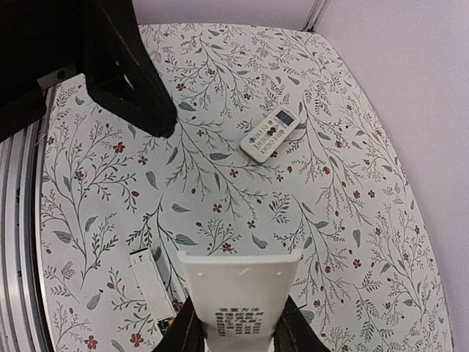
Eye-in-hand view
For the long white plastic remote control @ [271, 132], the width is 5 cm.
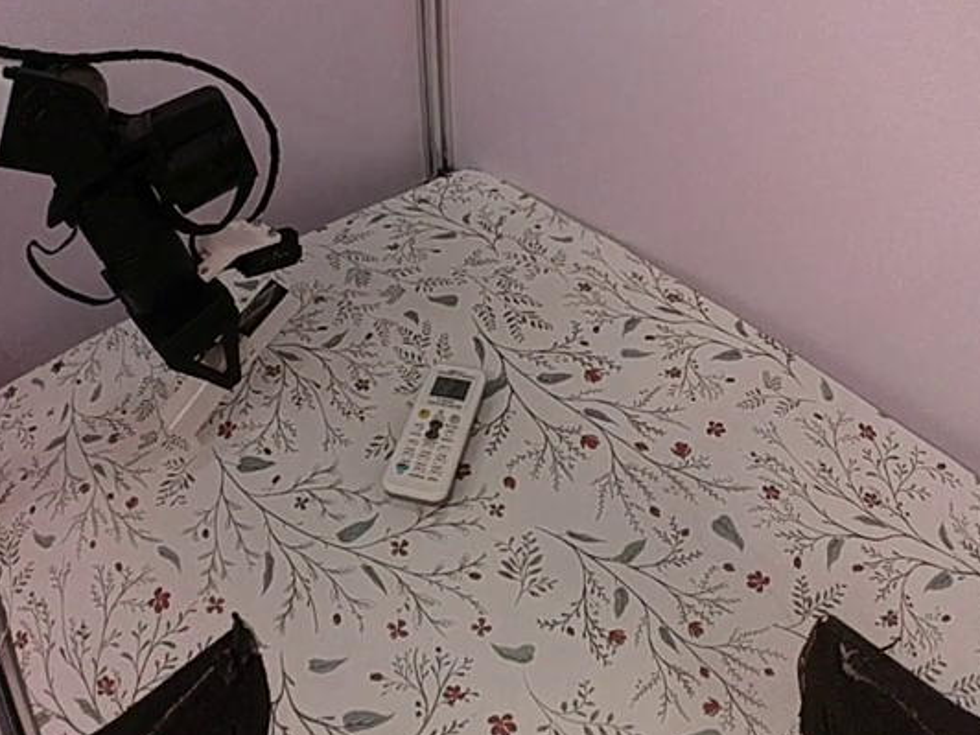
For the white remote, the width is 5 cm.
